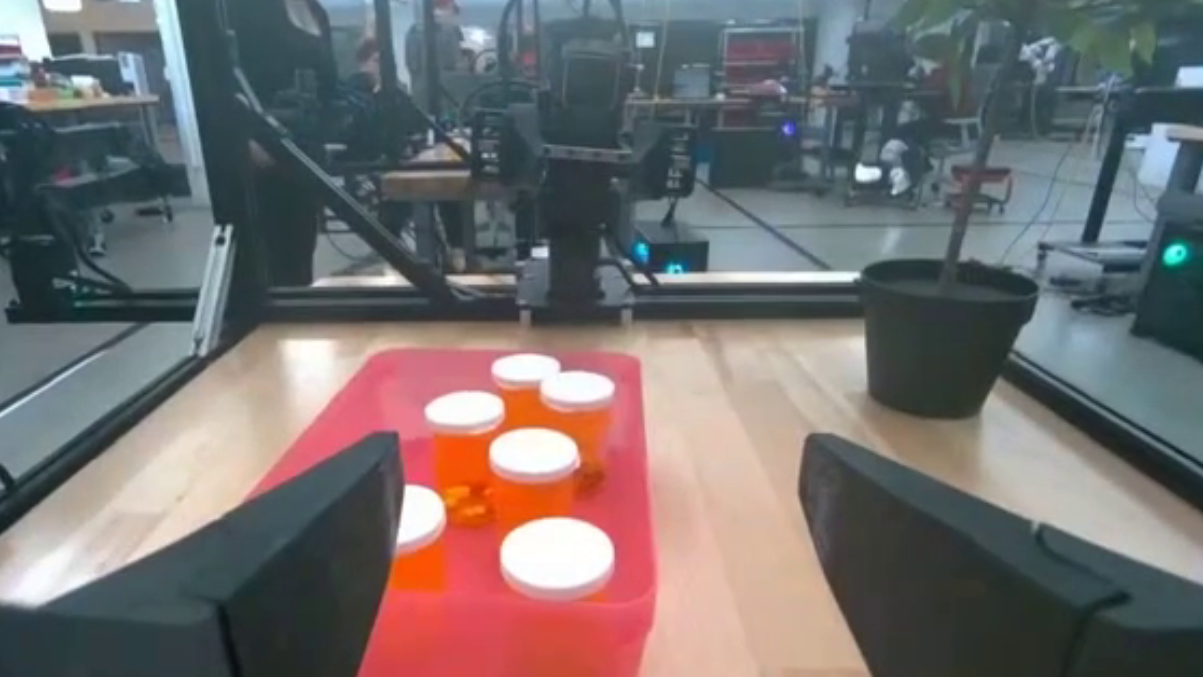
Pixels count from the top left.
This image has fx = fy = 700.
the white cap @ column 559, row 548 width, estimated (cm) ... 4.4
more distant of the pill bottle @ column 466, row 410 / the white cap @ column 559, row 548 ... pill bottle
